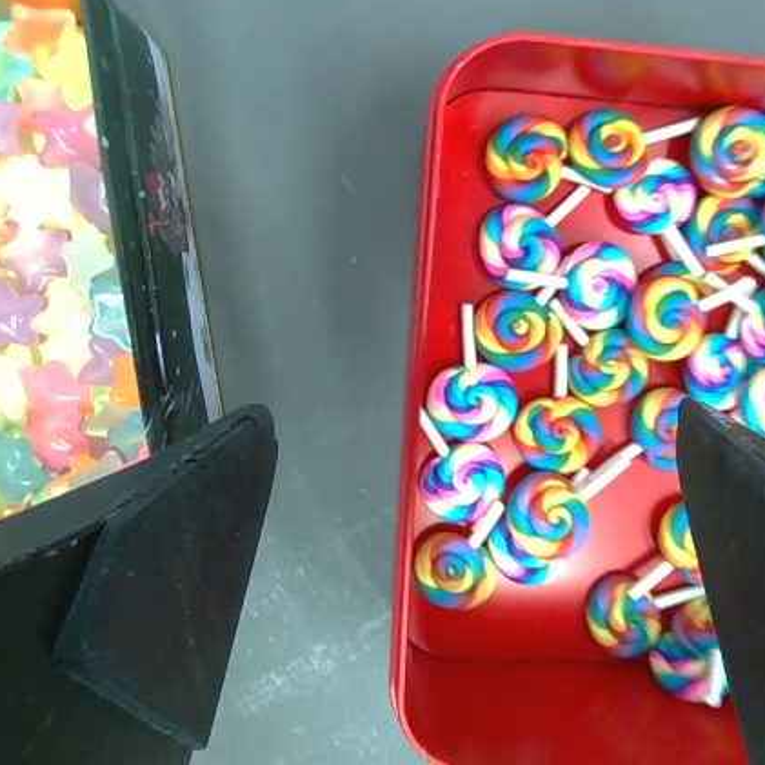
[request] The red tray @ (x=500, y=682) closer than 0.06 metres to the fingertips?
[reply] No.
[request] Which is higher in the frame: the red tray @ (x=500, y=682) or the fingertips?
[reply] The fingertips.
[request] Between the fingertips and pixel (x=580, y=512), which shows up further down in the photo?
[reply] Pixel (x=580, y=512).
